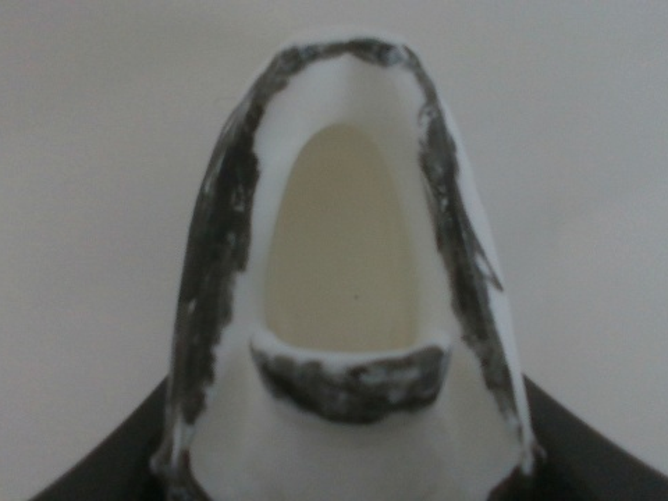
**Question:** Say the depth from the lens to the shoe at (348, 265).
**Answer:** 13.5 centimetres

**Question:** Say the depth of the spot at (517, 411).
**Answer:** 9.7 centimetres

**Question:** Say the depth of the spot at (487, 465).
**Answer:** 9.4 centimetres

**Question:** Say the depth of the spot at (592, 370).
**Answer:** 14.8 centimetres

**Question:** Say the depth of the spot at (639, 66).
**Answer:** 15.4 centimetres

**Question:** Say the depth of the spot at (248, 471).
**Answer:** 7.4 centimetres

